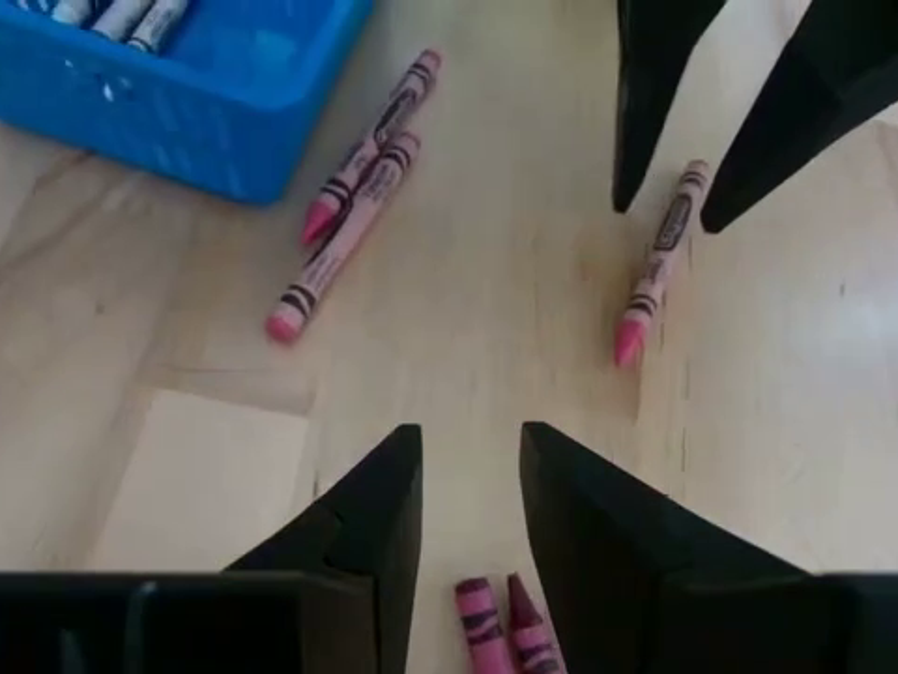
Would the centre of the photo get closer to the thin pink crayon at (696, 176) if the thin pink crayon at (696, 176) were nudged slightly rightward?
no
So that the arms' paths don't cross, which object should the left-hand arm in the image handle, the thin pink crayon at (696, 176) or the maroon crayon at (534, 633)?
the maroon crayon
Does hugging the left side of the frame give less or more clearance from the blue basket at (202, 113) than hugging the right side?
less
